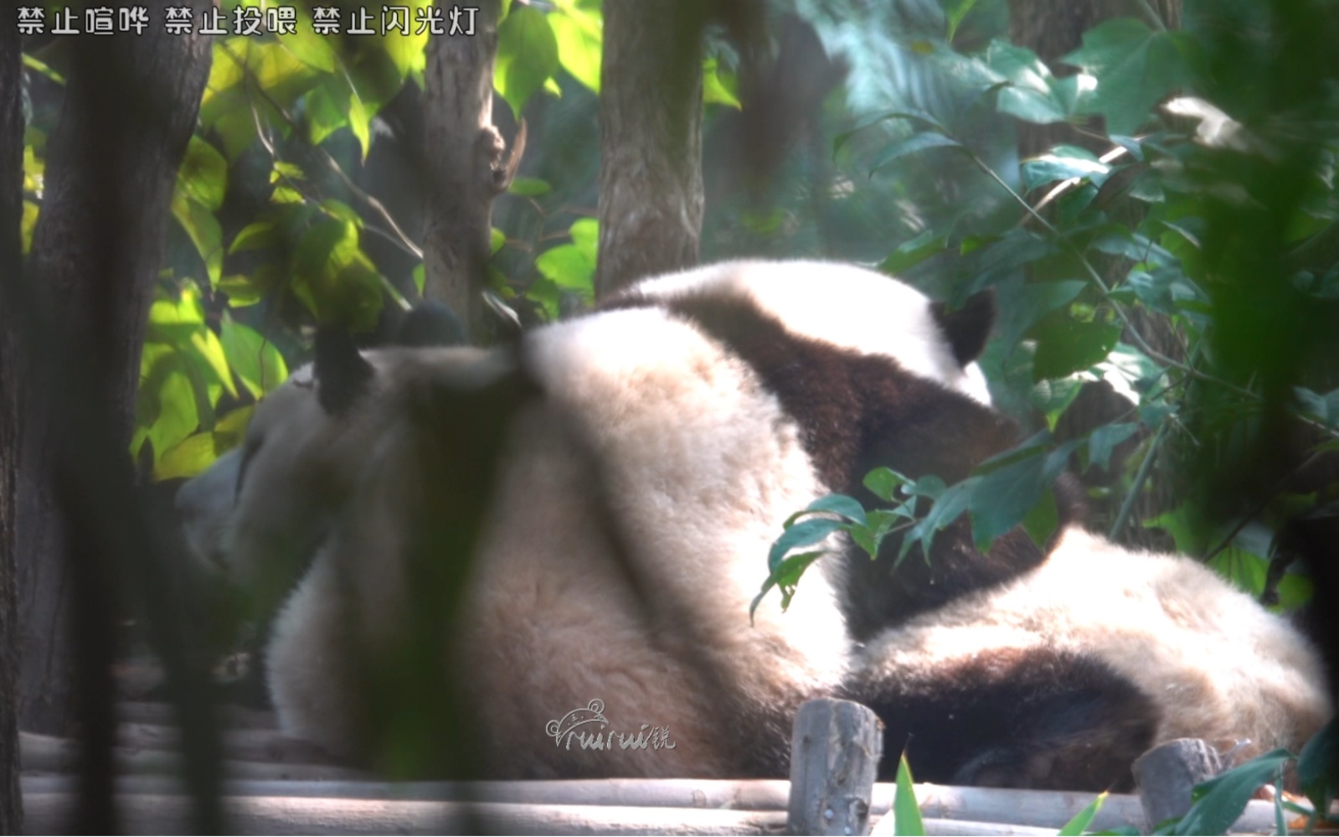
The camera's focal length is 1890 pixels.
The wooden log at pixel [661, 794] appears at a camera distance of 257.3 cm.
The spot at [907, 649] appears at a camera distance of 293.4 cm.
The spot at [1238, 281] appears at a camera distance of 130.4 cm.
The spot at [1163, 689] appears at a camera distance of 285.6 cm.
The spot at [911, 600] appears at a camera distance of 299.8 cm.
